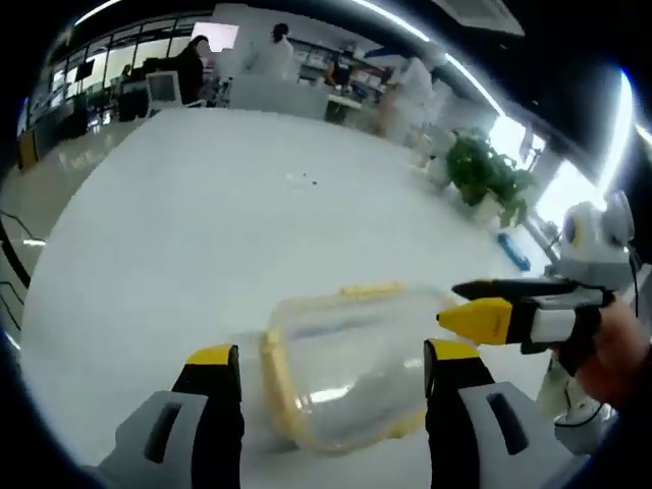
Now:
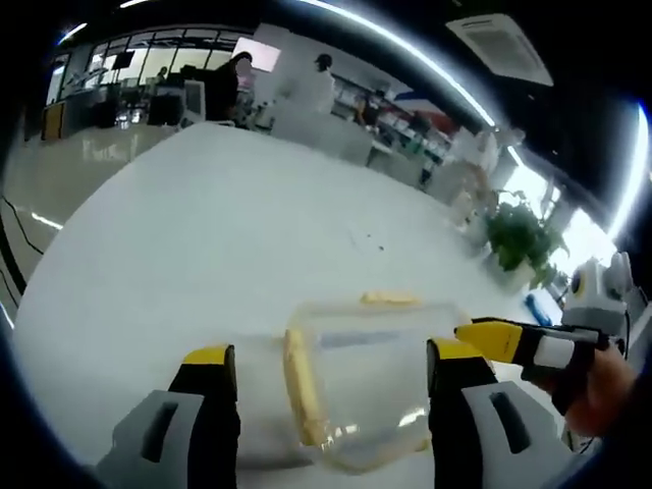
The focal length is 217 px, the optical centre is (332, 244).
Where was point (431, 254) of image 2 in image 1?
[376, 188]
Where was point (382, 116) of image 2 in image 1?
[354, 75]
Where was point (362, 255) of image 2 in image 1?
[294, 191]
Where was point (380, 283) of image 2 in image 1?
[307, 211]
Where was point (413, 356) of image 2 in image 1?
[330, 267]
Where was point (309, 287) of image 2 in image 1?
[239, 217]
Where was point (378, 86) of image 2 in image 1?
[345, 46]
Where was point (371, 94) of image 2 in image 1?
[339, 54]
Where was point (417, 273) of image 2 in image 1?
[352, 203]
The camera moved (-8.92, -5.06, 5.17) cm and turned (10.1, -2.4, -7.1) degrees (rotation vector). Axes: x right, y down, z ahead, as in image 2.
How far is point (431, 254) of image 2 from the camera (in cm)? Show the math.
Same point in image 1: (376, 188)
Lens distortion: too large to triangulate
Depth by eye ≈ 45.4 cm
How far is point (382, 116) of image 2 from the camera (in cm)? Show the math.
Same point in image 1: (354, 75)
Lens distortion: too large to triangulate
Depth by eye ≈ 411.7 cm
